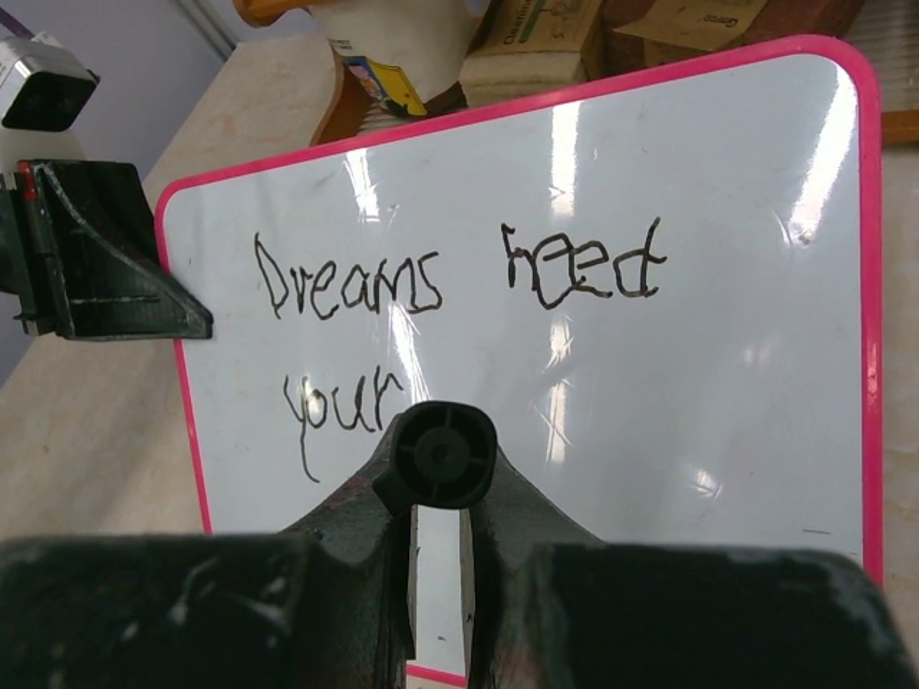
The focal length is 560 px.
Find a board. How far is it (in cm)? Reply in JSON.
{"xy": [626, 264], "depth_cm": 22.3}
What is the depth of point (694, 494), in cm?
22.5
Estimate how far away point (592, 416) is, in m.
0.24
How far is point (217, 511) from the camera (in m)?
0.34
